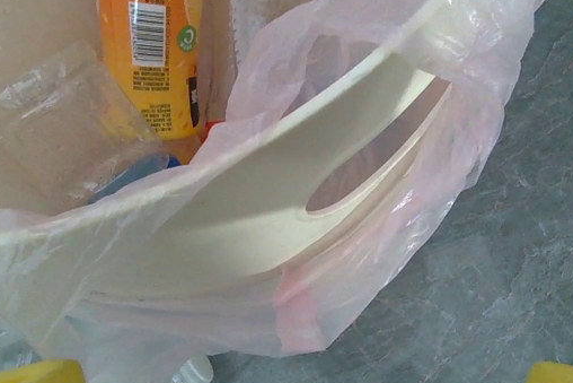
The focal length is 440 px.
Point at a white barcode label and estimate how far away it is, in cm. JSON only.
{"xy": [147, 16], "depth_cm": 24.0}
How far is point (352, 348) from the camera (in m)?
0.350
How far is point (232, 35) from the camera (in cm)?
26.6
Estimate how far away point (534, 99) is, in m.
0.393
